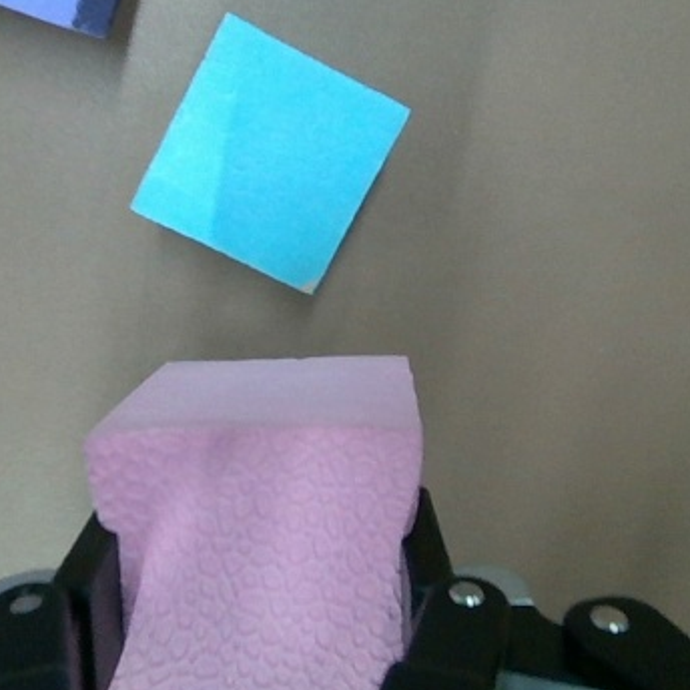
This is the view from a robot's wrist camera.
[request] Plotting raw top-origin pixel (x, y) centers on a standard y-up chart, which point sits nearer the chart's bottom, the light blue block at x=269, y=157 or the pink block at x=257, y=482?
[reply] the light blue block
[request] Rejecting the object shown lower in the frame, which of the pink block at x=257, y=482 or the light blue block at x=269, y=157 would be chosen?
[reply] the light blue block
